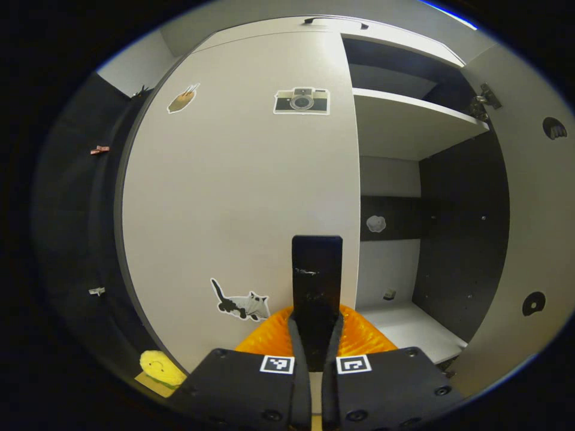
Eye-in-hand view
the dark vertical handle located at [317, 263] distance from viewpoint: 10.5 cm
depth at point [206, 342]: 15.5 cm
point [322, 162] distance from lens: 14.2 cm
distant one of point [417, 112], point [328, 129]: point [417, 112]
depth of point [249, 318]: 14.9 cm
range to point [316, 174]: 14.3 cm
